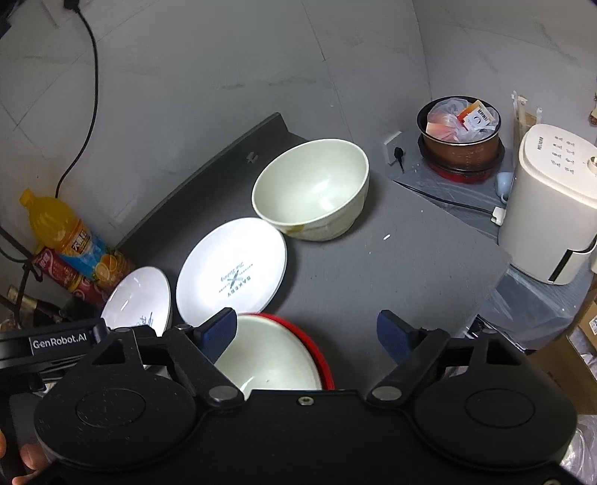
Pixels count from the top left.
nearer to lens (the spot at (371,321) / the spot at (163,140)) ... The spot at (371,321)
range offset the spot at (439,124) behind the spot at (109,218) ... 15.3 cm
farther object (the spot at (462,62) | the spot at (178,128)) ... The spot at (462,62)
